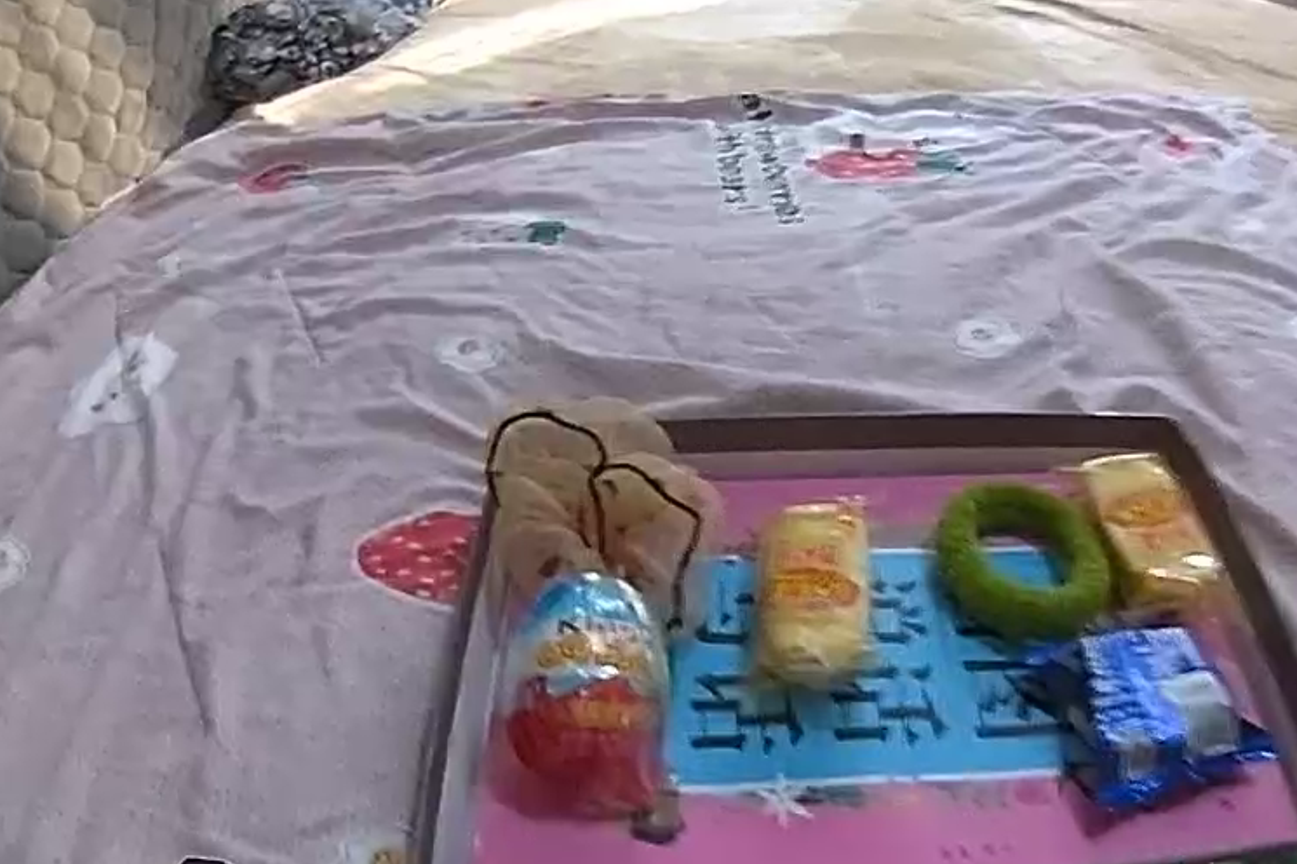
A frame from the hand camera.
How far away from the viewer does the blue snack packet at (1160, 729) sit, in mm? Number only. 338
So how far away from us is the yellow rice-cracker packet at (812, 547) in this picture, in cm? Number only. 40.3
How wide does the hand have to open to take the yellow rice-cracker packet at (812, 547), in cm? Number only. 4.1
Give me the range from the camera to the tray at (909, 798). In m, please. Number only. 0.353
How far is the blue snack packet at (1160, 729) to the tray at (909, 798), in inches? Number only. 3.5
